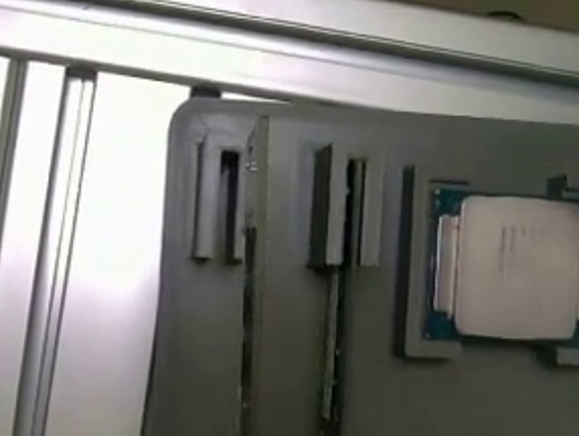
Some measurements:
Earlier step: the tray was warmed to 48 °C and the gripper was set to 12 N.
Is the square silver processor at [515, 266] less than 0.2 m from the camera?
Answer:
No.
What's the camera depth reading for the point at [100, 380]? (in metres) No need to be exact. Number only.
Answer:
0.24
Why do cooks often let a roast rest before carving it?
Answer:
Resting helps the meat hold on to its juices when it is cut.
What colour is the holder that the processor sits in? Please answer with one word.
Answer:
Grey
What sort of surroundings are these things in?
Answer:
They are in a dark grey fixture next to silvery metal rails, in what looks like a workspace.
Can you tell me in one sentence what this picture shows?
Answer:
A computer processor with a metal lid sits in a dark grey holder that also has upright slots holding thin boards, with a silvery metal frame behind it.
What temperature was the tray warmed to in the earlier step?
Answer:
The tray was warmed to 48 °C.
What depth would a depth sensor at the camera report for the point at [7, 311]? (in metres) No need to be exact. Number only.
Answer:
0.24
